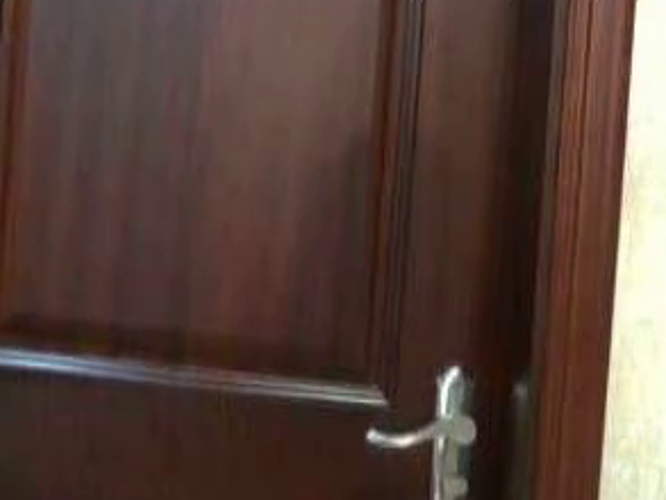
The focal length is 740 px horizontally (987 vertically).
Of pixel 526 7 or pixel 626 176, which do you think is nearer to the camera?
pixel 626 176

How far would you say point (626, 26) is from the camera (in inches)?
28.13

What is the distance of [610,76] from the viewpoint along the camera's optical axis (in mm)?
711

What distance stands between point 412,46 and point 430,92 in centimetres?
4.1

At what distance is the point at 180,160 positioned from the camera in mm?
775

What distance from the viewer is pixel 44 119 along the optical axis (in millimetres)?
761

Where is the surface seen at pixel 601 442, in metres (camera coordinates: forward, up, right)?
(0.682, -0.136, 0.256)

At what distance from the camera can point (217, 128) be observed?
781 mm

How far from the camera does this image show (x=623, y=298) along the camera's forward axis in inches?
28.31

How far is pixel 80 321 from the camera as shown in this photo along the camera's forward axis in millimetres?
753

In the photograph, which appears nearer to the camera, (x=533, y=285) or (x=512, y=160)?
(x=533, y=285)

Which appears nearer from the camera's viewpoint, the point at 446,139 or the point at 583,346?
the point at 583,346

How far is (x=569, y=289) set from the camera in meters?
0.69

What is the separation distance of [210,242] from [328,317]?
0.14 metres

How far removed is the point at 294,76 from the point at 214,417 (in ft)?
0.91

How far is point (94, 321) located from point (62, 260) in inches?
2.16

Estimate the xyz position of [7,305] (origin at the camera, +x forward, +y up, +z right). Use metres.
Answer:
(0.745, -0.042, -0.318)

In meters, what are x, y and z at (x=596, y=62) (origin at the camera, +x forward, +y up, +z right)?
(0.714, 0.136, 0.256)

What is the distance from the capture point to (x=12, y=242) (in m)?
0.75

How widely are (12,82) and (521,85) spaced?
1.701 ft

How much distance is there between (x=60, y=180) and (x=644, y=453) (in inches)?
24.30
